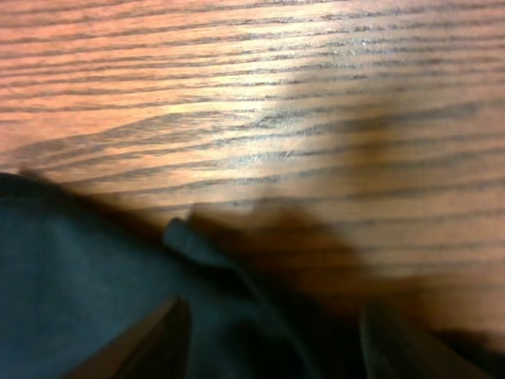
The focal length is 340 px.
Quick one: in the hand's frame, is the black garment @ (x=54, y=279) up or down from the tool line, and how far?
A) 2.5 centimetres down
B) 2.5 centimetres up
A)
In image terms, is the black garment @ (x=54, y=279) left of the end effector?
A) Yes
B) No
A)
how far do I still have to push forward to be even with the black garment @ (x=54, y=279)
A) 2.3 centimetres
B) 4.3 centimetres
B)
